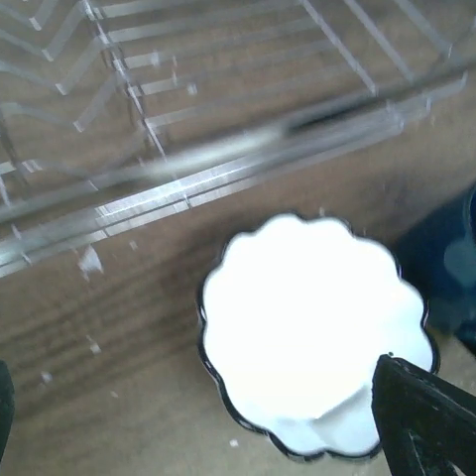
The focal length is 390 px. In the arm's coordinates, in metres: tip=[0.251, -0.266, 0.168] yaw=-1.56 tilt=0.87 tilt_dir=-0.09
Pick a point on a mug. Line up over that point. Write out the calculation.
Mug: at (448, 257)
Spot straight below the gripper: (163, 404)
Offset right in the image ≈ 0.166 m
Offset up in the image ≈ 0.077 m
Image right, in the arm's axes = (cos(yaw), sin(yaw)) = (cos(-1.56), sin(-1.56)) = (0.011, -1.000)
Image up, in the arm's axes = (-sin(yaw), cos(yaw)) = (1.000, 0.011)
Move = offset right * image right + offset up * image up = 0.166 * (0.011, -1.000) + 0.077 * (1.000, 0.011) = (0.079, -0.165) m
New position = tip + move = (0.251, -0.266) + (0.079, -0.165) = (0.330, -0.431) m
Distance to move = sqrt(0.079^2 + (-0.165)^2) = 0.183 m
Lined up already (within 0.02 m)? 0.183 >= 0.02, so no
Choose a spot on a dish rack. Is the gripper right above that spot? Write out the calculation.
Dish rack: at (43, 128)
Spot straight below the gripper: (163, 404)
Offset right in the image ≈ -0.098 m
Offset up in the image ≈ 0.200 m
Image right, in the arm's axes = (cos(yaw), sin(yaw)) = (cos(-1.56), sin(-1.56)) = (0.011, -1.000)
Image up, in the arm's axes = (-sin(yaw), cos(yaw)) = (1.000, 0.011)
Move = offset right * image right + offset up * image up = -0.098 * (0.011, -1.000) + 0.200 * (1.000, 0.011) = (0.199, 0.100) m
New position = tip + move = (0.251, -0.266) + (0.199, 0.100) = (0.450, -0.166) m
Distance to move = sqrt(0.199^2 + 0.100^2) = 0.223 m
Lined up (within 0.02 m)? 0.223 >= 0.02, so no
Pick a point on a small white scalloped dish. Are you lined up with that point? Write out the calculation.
Small white scalloped dish: at (305, 301)
Spot straight below the gripper: (163, 404)
Offset right in the image ≈ 0.087 m
Offset up in the image ≈ 0.058 m
Image right, in the arm's axes = (cos(yaw), sin(yaw)) = (cos(-1.56), sin(-1.56)) = (0.011, -1.000)
Image up, in the arm's axes = (-sin(yaw), cos(yaw)) = (1.000, 0.011)
Move = offset right * image right + offset up * image up = 0.087 * (0.011, -1.000) + 0.058 * (1.000, 0.011) = (0.059, -0.086) m
New position = tip + move = (0.251, -0.266) + (0.059, -0.086) = (0.310, -0.352) m
Distance to move = sqrt(0.059^2 + (-0.086)^2) = 0.104 m
Lined up (within 0.02 m)? 0.104 >= 0.02, so no
